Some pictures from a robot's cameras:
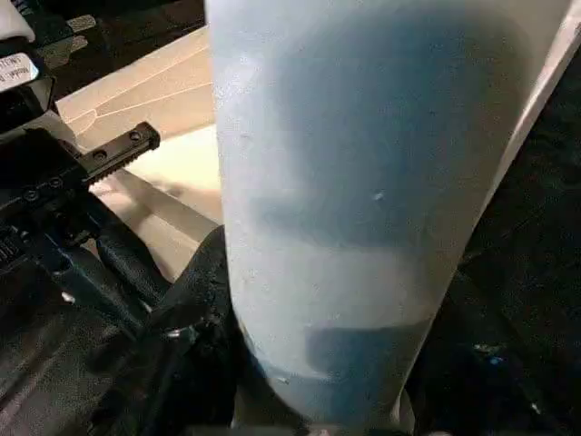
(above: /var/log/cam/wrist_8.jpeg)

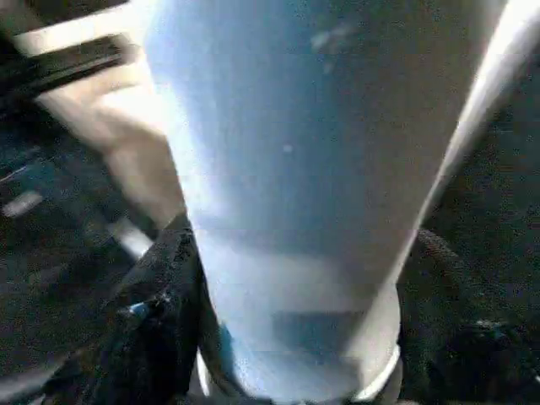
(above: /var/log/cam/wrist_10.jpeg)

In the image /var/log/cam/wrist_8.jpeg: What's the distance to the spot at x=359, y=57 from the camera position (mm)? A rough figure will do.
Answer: About 38 millimeters.
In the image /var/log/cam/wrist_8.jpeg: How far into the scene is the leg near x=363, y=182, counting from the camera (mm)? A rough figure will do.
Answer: About 46 millimeters.
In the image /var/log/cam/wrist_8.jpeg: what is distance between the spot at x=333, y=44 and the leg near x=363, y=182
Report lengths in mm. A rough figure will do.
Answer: About 17 millimeters.
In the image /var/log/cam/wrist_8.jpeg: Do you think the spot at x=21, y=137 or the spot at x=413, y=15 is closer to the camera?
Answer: The spot at x=413, y=15.
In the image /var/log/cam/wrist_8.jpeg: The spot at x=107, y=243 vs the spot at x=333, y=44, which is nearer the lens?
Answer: The spot at x=333, y=44.
